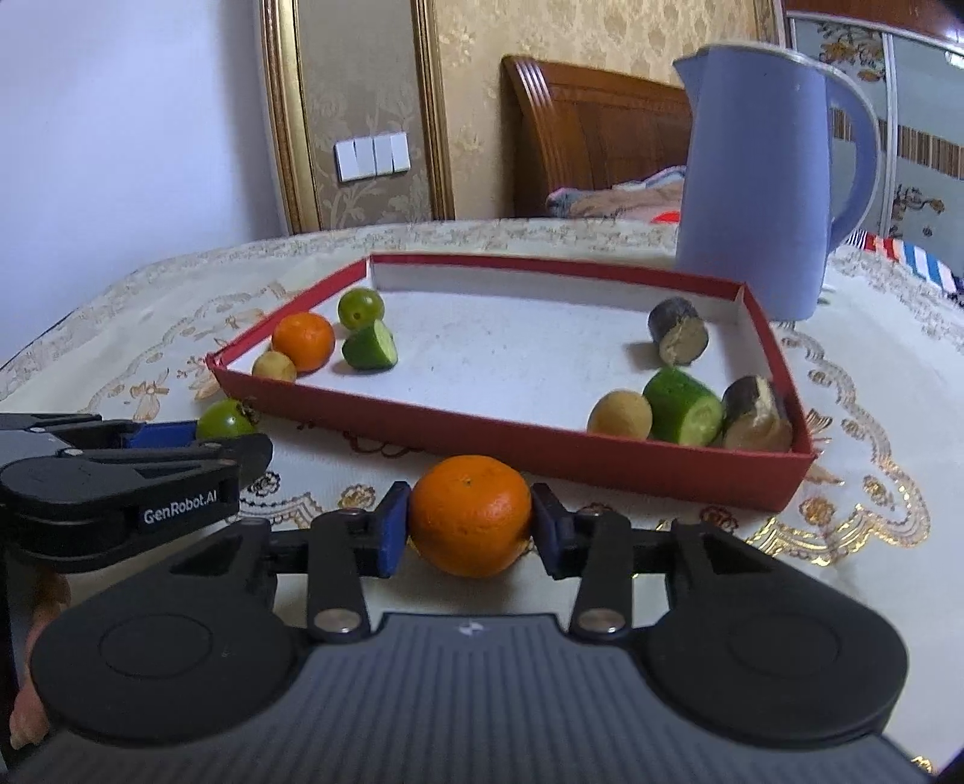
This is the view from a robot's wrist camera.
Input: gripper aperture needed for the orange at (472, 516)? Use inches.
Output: 1.3 in
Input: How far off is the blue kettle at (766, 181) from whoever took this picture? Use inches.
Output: 10.6 in
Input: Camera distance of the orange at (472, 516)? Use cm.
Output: 11.8 cm
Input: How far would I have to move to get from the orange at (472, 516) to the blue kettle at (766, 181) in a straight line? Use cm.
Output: 33.8 cm
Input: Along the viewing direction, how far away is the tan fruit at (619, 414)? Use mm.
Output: 186 mm
